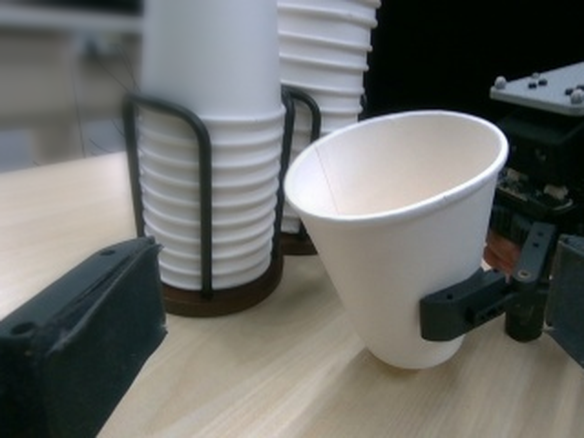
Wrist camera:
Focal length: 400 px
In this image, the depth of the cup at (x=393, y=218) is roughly 14.1 cm.
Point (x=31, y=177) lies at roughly 41.7 cm from the camera.
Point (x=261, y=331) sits 24.7 cm from the camera.
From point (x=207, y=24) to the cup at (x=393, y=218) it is 13.4 cm.
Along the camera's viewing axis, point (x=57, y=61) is 149.4 cm out.
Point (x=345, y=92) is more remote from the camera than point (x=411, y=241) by 13.7 cm.
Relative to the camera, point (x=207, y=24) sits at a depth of 19.6 cm.
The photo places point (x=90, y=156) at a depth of 170.4 cm.
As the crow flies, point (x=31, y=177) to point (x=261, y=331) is 31.6 cm.
